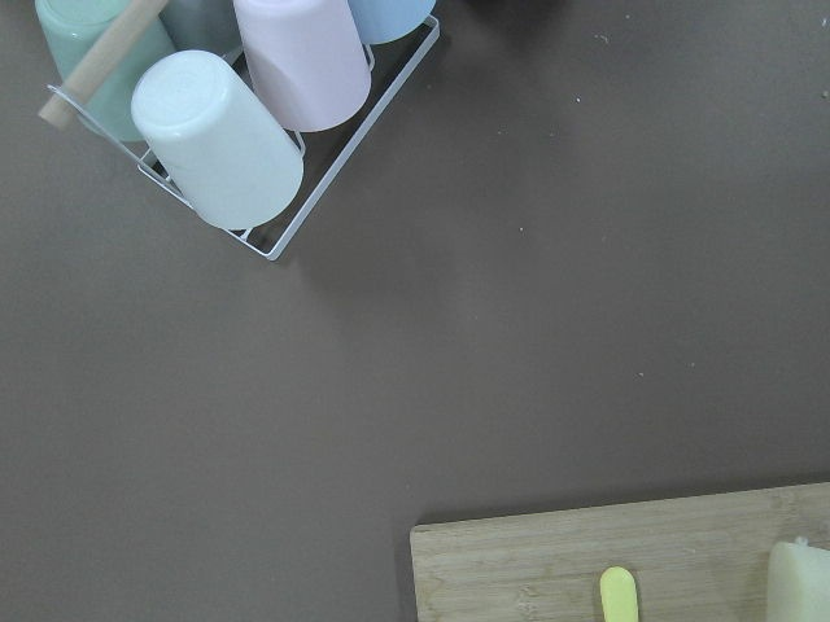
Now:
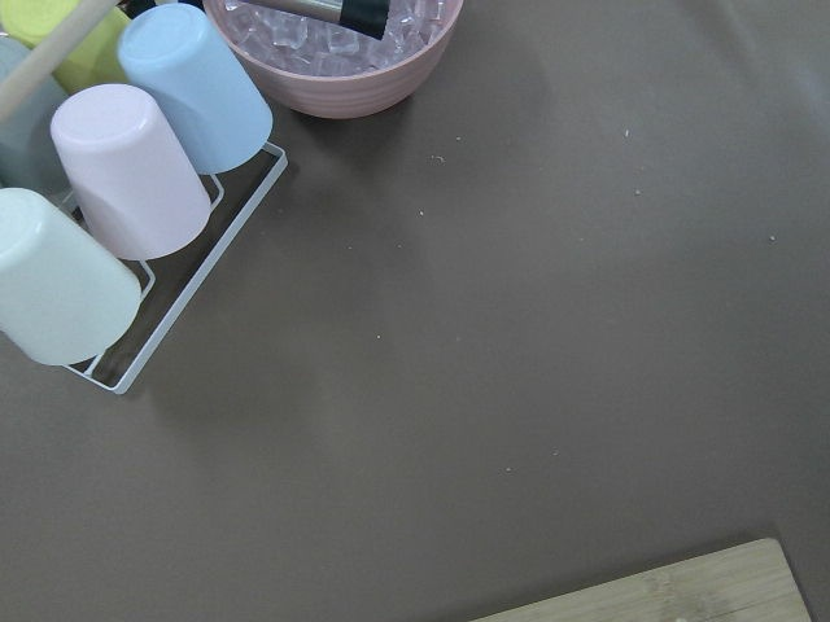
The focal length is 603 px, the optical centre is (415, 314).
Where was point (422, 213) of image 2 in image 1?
[579, 99]
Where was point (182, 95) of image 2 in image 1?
out of view
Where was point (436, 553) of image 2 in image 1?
[559, 443]
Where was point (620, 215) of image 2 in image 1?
[802, 117]
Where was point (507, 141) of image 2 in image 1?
[683, 22]
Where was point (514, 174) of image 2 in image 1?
[686, 60]
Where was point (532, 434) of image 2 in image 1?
[669, 342]
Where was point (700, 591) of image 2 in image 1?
[823, 514]
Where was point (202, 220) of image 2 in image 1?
[363, 96]
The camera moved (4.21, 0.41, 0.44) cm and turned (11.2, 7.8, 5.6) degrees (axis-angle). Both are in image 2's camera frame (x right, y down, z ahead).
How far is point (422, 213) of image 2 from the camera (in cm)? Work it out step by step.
In image 1: (579, 99)
Lens distortion: small
Corrected for the turn = (579, 99) rotated by (-11.2, -7.8, -5.6) degrees = (473, 218)
Parallax in x = 473 − 422 = 51 px
Pixels from centre = 473 − 415 = 58 px
Depth = (focal length × move right − pixels from centre × move ahead) ÷ parallax = (603 × 4.21 − 58 × 0.44) ÷ 51 = (2538.63 − 25.52) ÷ 51 = 2513.11 ÷ 51 = 49.3 cm
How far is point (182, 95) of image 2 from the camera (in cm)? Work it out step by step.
In image 1: out of view, so can't triangulate
Depth by eye ≈ 35.5 cm
